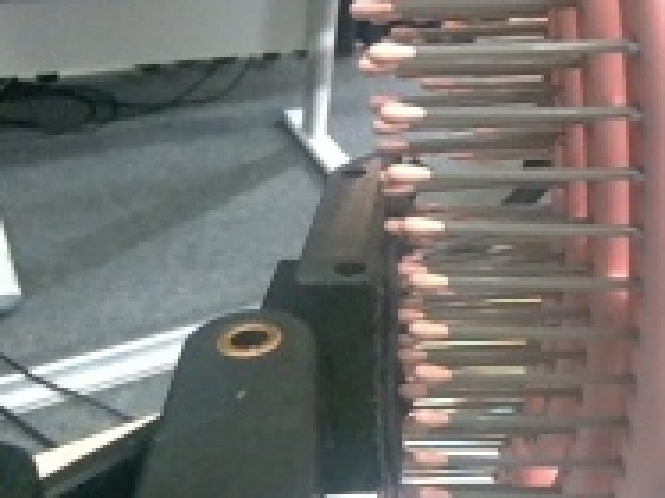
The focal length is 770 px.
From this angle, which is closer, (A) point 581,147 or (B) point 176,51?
(A) point 581,147

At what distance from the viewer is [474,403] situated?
89 millimetres

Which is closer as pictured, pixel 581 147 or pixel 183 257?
pixel 581 147

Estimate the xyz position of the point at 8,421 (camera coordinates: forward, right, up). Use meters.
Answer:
(1.223, -0.470, -0.251)

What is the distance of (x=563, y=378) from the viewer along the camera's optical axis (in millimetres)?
83

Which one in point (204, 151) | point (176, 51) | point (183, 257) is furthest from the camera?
point (204, 151)

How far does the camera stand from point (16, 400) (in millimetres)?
1253

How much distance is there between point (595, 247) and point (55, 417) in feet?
4.122

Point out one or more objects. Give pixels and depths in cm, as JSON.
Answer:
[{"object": "brush", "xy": [599, 154], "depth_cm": 7.3}]

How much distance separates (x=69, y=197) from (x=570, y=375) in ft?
5.507

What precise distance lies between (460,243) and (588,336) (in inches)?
0.69

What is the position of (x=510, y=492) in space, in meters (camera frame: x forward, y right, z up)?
(0.088, 0.020, -0.028)

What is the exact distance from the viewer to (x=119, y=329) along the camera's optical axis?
137.5 centimetres

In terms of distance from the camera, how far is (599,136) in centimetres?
7.3

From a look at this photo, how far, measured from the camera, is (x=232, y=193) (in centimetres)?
170.8

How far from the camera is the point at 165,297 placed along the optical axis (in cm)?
144.3

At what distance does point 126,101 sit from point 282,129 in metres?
0.403

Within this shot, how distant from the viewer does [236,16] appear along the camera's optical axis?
5.432ft
